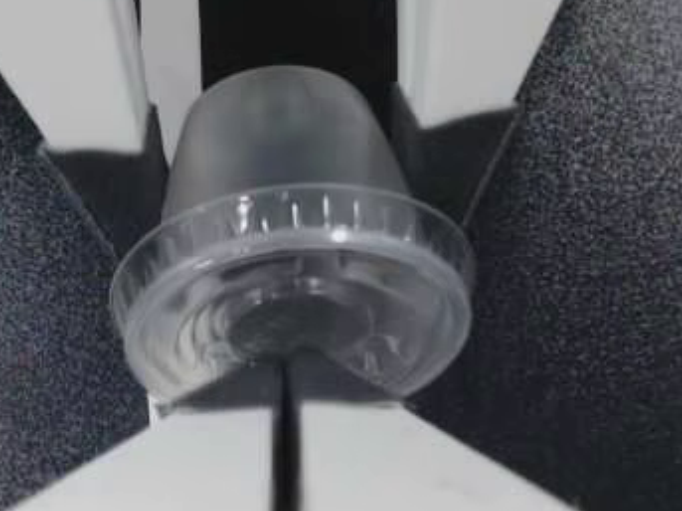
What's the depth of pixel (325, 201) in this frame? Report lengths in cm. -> Around 12.2 cm
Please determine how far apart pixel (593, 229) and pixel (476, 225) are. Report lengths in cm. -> Around 1.7 cm
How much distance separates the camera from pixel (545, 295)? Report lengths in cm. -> Around 18.3 cm
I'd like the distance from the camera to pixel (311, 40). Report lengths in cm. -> Around 19.2 cm
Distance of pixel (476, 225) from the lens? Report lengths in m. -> Around 0.186 m
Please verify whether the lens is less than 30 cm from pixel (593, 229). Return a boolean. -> True
